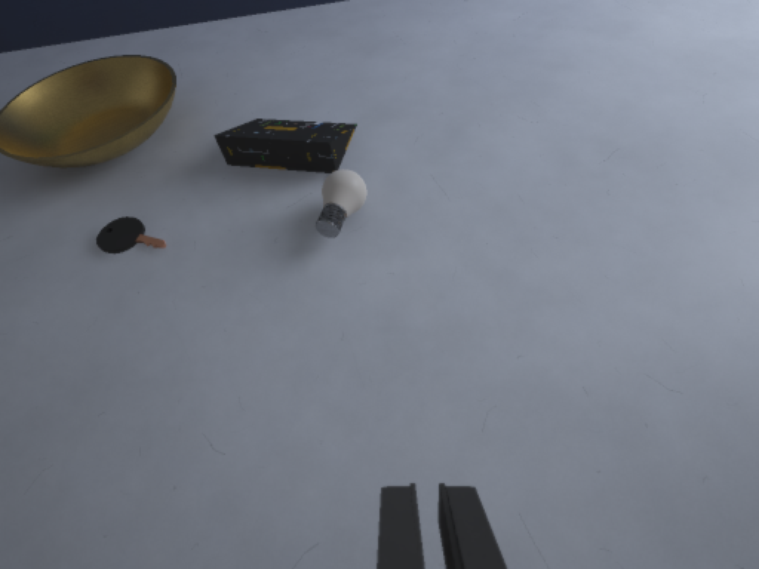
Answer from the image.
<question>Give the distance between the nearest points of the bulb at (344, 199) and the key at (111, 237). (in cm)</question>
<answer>9.3</answer>
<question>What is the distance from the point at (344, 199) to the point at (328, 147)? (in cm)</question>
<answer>4.8</answer>
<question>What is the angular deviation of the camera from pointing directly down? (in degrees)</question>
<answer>37</answer>
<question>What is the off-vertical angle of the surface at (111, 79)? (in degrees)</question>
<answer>43</answer>
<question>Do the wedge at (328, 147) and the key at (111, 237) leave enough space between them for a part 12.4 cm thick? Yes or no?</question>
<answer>no</answer>
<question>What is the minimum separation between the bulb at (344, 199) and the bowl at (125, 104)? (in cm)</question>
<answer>13.4</answer>
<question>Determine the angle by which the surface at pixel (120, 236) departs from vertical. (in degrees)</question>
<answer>90</answer>
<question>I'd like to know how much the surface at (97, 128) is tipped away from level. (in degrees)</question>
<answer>0</answer>
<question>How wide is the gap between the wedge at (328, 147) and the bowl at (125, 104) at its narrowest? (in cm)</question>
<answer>4.7</answer>
